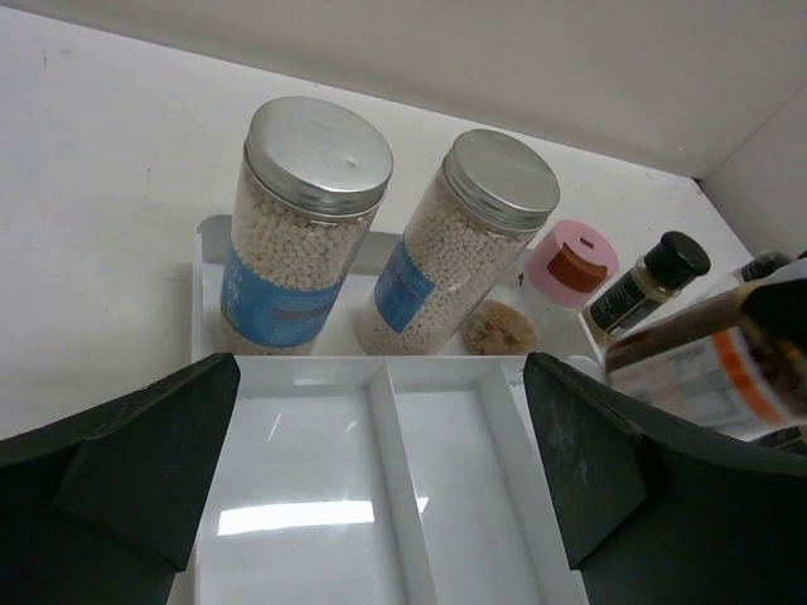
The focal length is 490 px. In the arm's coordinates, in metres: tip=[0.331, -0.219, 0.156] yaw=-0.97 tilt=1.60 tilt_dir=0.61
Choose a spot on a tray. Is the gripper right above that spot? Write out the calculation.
Tray: pixel (380, 479)
Where the gripper would land: (280, 510)
Offset right in the picture ≈ 0.052 m
Offset up in the picture ≈ 0.023 m
Picture right, in the arm's axes = (cos(yaw), sin(yaw)) = (cos(-0.97), sin(-0.97)) = (0.565, -0.825)
Picture up, in the arm's axes = (-sin(yaw), cos(yaw)) = (0.825, 0.565)
Move = offset right × picture right + offset up × picture up = 0.052 × (0.565, -0.825) + 0.023 × (0.825, 0.565) = (0.048, -0.030) m
New position = tip + move = (0.331, -0.219) + (0.048, -0.030) = (0.379, -0.249) m
Distance to move = √(0.048² + (-0.030)²) = 0.057 m
Lined up (within 0.02 m)? 0.057 ≥ 0.02, so no
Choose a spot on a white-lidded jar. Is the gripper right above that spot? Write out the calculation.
White-lidded jar: pixel (318, 164)
Where the gripper would land: (280, 510)
Offset right in the picture ≈ -0.030 m, ignoring height (the point only appears right of the landing spot because of the viewpoint)
Offset up in the picture ≈ 0.075 m
Picture right, in the arm's axes = (cos(yaw), sin(yaw)) = (cos(-0.97), sin(-0.97)) = (0.565, -0.825)
Picture up, in the arm's axes = (-sin(yaw), cos(yaw)) = (0.825, 0.565)
Move = offset right × picture right + offset up × picture up = -0.030 × (0.565, -0.825) + 0.075 × (0.825, 0.565) = (0.045, 0.067) m
New position = tip + move = (0.331, -0.219) + (0.045, 0.067) = (0.376, -0.152) m
Distance to move = √(0.045² + 0.067²) = 0.081 m
Lined up (within 0.02 m)? 0.081 ≥ 0.02, so no
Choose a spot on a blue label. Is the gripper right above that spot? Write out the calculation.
Blue label: pixel (405, 289)
Where the gripper would land: (280, 510)
Offset right in the picture ≈ 0.038 m
Offset up in the picture ≈ 0.101 m
Picture right, in the arm's axes = (cos(yaw), sin(yaw)) = (cos(-0.97), sin(-0.97)) = (0.565, -0.825)
Picture up, in the arm's axes = (-sin(yaw), cos(yaw)) = (0.825, 0.565)
Move = offset right × picture right + offset up × picture up = 0.038 × (0.565, -0.825) + 0.101 × (0.825, 0.565) = (0.105, 0.026) m
New position = tip + move = (0.331, -0.219) + (0.105, 0.026) = (0.436, -0.193) m
Distance to move = √(0.105² + 0.026²) = 0.108 m
Lined up (within 0.02 m)? 0.108 ≥ 0.02, so no
